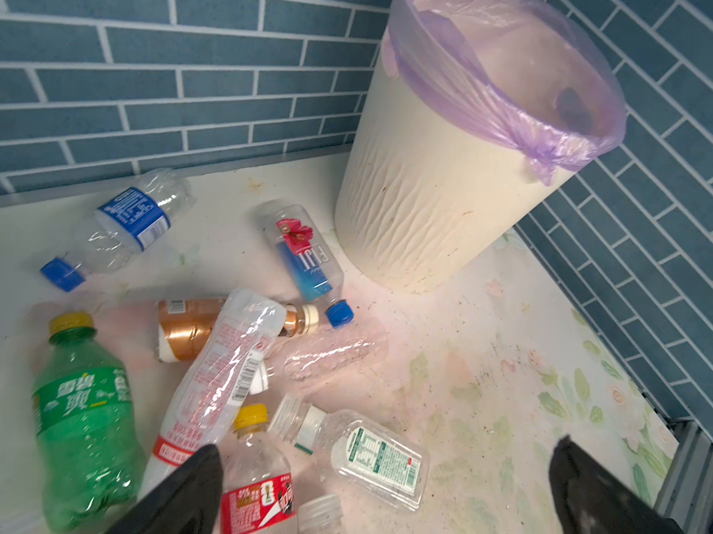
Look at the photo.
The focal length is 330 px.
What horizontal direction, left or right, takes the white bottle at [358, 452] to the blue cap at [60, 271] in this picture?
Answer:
left
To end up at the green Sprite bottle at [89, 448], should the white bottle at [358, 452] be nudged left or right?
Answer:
left
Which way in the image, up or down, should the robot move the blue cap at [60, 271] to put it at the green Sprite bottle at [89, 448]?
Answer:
down
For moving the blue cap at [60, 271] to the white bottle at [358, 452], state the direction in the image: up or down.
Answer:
down
